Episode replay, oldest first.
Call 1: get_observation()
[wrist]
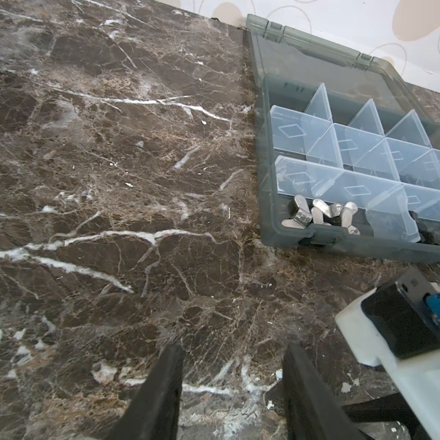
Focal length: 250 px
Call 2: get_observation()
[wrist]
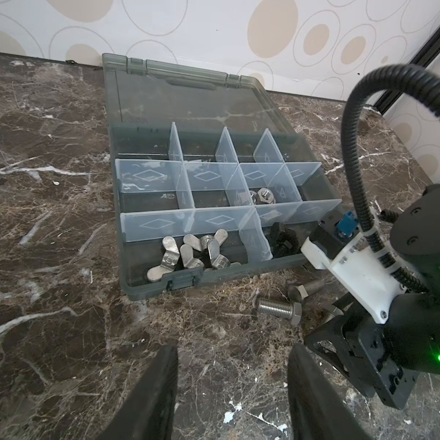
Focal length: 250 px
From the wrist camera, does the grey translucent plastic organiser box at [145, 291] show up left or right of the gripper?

Left

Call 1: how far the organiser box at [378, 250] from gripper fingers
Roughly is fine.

About 222mm

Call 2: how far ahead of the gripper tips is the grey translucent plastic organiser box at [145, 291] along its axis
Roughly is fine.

About 103mm

